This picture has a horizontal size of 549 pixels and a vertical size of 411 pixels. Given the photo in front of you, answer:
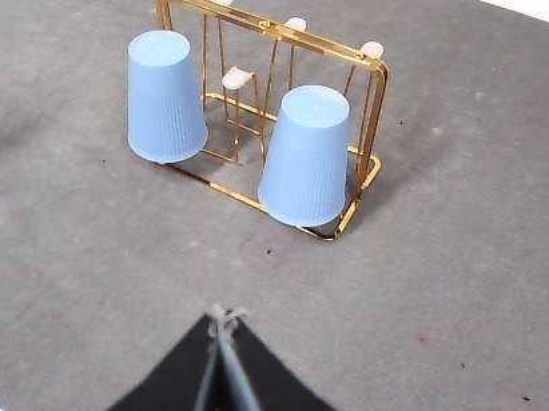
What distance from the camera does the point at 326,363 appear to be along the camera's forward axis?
0.51 meters

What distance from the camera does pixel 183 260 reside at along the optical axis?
0.57 m

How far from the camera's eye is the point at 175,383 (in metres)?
0.10

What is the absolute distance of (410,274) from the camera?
570mm

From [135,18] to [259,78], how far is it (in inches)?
8.14

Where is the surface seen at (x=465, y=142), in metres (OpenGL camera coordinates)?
(0.208, 0.069, -0.680)

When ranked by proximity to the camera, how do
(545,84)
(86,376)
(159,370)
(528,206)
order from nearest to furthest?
1. (159,370)
2. (86,376)
3. (528,206)
4. (545,84)

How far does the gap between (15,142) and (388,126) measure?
417mm

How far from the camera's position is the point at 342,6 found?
836 millimetres

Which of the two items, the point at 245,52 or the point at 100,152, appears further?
the point at 245,52

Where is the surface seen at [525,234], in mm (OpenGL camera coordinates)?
(241, -28, -604)

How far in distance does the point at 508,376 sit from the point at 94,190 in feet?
1.39

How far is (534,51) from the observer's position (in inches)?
30.90

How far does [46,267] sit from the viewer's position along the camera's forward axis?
0.55 meters

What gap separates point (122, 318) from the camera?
52.6 centimetres

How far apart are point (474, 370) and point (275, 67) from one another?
42.0 centimetres

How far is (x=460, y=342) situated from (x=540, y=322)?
2.97 inches

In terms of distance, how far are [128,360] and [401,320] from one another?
0.24 m

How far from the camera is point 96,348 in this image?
0.51m

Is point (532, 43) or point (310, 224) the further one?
point (532, 43)

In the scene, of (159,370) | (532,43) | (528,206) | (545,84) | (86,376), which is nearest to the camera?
(159,370)

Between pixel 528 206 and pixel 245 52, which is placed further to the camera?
pixel 245 52

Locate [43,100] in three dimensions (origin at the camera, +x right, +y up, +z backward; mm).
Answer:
(-273, 125, -697)
